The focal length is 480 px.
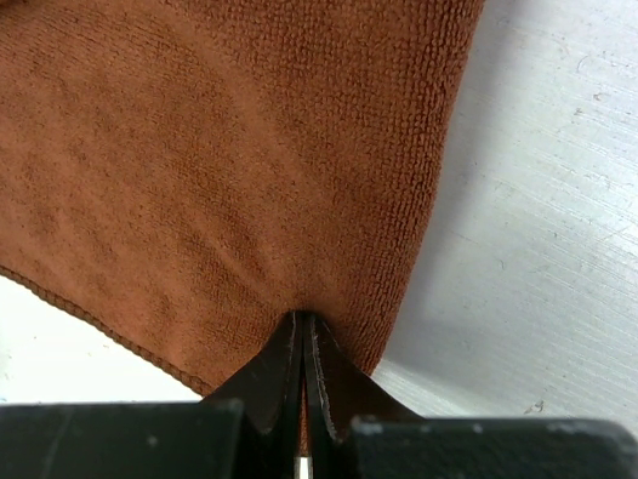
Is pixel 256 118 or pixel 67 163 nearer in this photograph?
pixel 256 118

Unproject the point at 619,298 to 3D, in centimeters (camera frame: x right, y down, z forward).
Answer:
(7.1, 1.4, 11.2)

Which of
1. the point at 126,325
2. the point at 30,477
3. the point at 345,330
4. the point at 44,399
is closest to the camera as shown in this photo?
the point at 30,477

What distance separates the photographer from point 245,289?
14.2cm

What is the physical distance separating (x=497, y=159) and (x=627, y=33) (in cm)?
3.2

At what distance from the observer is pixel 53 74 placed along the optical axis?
0.134m

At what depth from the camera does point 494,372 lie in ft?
0.439

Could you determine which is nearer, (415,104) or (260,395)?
(260,395)

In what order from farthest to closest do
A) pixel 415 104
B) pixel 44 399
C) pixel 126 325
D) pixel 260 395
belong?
pixel 44 399, pixel 126 325, pixel 415 104, pixel 260 395

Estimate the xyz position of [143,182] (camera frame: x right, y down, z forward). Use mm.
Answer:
(-51, -17, 139)

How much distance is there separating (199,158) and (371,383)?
2.96 inches

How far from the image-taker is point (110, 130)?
135 mm

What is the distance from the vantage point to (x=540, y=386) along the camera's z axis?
0.427ft

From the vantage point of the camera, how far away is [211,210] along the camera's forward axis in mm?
133

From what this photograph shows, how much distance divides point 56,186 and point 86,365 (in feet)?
0.338

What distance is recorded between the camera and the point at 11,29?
0.134 meters

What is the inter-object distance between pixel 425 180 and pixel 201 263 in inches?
2.82

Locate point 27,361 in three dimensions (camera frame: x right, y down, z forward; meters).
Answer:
(-0.152, 0.064, 0.240)

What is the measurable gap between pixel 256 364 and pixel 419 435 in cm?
7.1

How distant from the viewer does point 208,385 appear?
0.168 meters

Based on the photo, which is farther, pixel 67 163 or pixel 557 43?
pixel 67 163

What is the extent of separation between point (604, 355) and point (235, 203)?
4.05 inches

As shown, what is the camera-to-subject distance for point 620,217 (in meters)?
0.105
